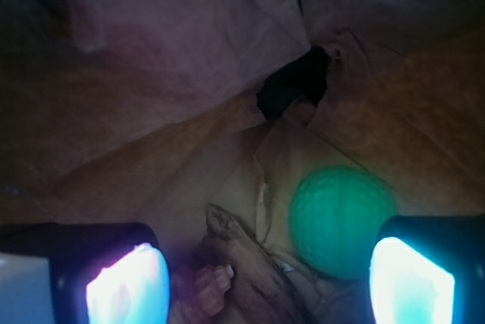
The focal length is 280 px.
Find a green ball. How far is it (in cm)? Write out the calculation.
Location: (341, 204)
Edge pixels: (314, 266), (361, 170)
Size in pixels = √((361 − 314)² + (266 − 170)²) = 107 px
Physical size ≈ 3.6 cm
Depth = focal length × physical size / size in pixels = 280 × 3.6 / 107 = 9.4 cm
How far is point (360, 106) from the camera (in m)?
0.111
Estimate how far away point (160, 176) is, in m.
0.117
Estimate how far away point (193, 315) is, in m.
0.087
